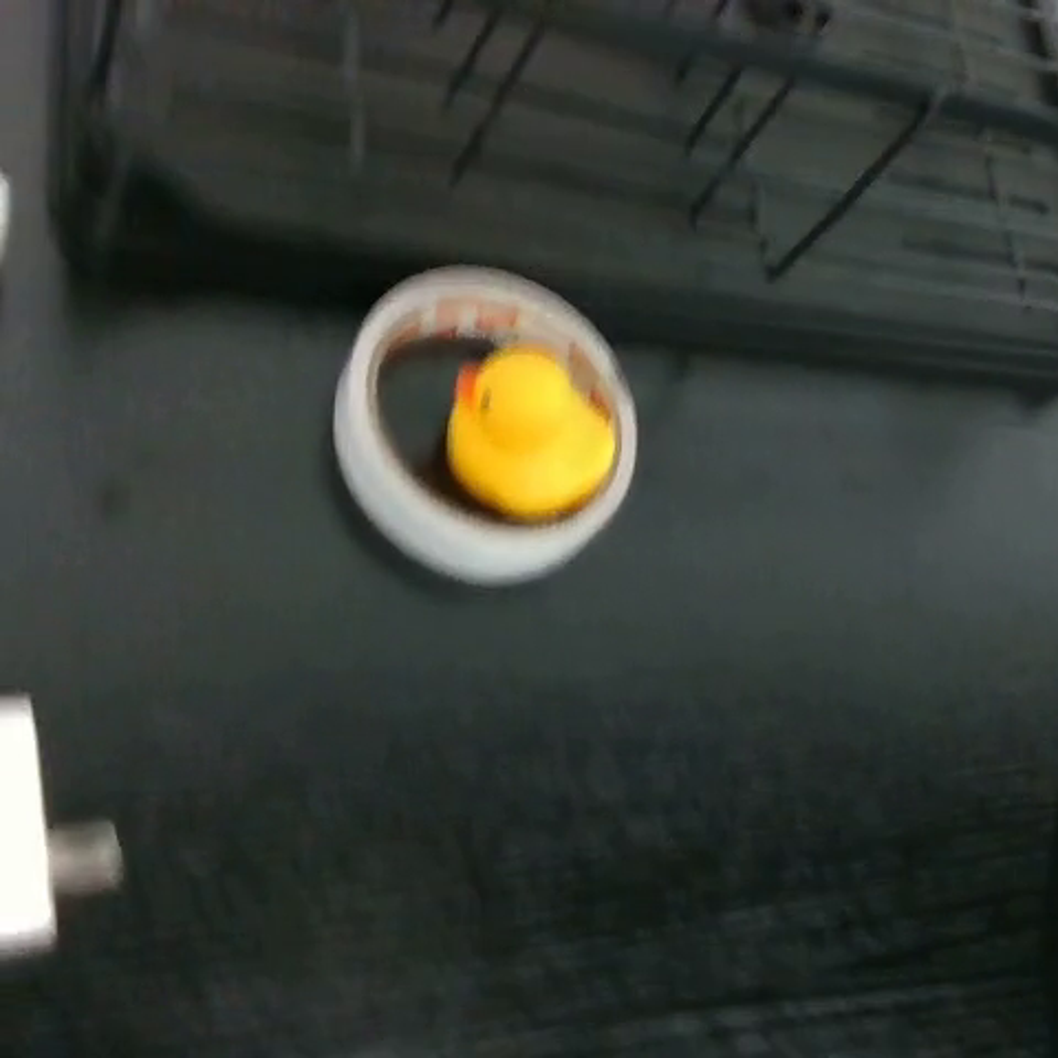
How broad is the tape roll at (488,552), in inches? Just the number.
4.0
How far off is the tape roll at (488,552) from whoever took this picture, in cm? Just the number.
40.7
